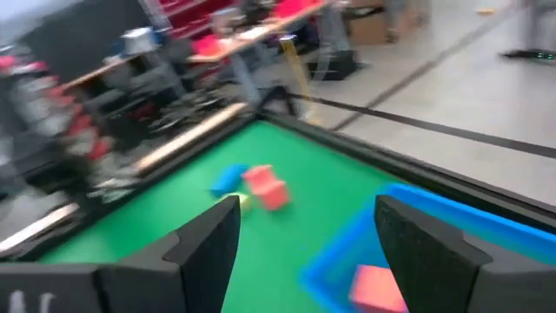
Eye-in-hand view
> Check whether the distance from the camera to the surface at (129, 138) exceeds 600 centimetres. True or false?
False
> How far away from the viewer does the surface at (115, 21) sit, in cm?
340.0 centimetres
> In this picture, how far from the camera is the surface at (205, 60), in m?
2.279 metres
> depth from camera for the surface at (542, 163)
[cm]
116.0 centimetres
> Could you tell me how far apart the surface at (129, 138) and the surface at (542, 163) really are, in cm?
368.7 centimetres
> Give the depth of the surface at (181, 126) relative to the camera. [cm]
344.5 centimetres
